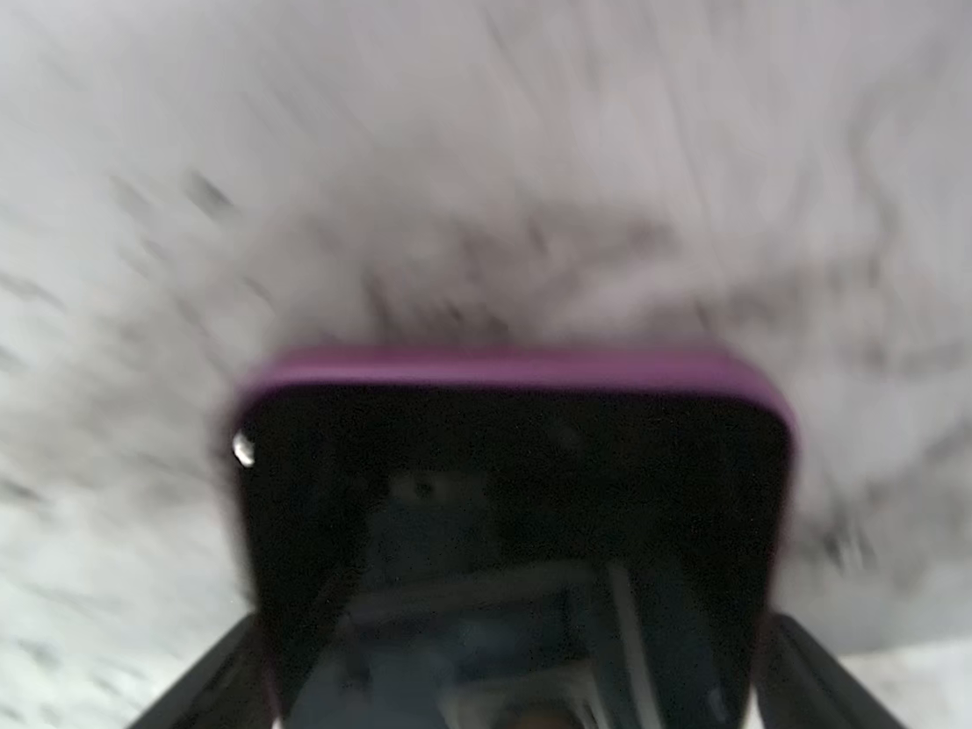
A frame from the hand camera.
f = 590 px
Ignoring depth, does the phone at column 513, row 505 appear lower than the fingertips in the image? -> no
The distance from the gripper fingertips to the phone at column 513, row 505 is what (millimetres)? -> 29 mm
